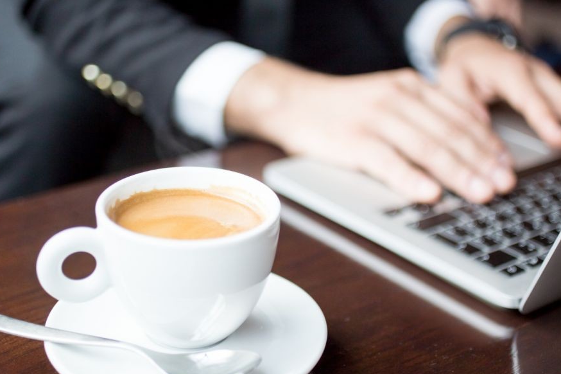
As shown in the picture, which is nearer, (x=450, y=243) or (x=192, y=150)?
(x=450, y=243)

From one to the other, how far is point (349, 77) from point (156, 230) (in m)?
0.49

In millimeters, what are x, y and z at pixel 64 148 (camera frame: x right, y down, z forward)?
(-341, -61, 1024)

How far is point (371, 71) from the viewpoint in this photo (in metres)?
1.29

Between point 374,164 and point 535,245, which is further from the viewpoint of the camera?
point 374,164

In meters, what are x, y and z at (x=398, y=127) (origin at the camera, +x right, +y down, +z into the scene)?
(0.13, -0.06, 0.70)

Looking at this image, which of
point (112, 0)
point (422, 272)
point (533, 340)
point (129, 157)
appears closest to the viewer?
point (533, 340)

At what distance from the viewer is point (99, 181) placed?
636 millimetres

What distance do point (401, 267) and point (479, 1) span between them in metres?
0.95

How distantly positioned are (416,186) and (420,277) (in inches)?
5.5

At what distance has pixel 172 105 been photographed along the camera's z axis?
0.85 m

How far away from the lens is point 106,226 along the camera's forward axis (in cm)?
34

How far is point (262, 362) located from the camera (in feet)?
1.14

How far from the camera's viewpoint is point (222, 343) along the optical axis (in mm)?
377

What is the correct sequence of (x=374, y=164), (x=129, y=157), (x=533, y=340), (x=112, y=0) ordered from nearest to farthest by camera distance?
(x=533, y=340)
(x=374, y=164)
(x=112, y=0)
(x=129, y=157)

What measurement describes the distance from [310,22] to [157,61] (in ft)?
1.59

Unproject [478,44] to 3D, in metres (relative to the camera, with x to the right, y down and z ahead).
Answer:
(0.28, -0.20, 0.92)

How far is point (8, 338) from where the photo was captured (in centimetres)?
39

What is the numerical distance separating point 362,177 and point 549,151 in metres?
0.24

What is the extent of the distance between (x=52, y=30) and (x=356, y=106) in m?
0.49

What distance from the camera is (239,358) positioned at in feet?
1.11

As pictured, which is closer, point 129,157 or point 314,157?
point 314,157

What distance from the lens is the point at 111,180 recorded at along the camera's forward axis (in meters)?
0.65
